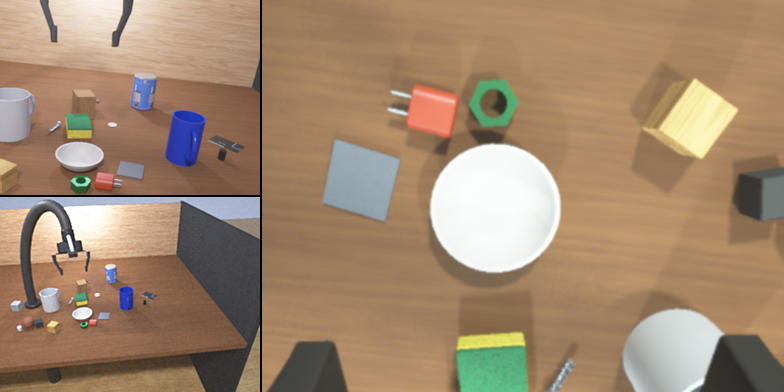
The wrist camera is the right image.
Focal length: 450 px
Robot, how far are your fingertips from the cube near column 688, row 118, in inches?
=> 10.4 inches
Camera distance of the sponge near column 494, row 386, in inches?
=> 15.4 inches
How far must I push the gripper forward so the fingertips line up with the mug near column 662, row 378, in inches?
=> 5.7 inches
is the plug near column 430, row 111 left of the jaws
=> yes
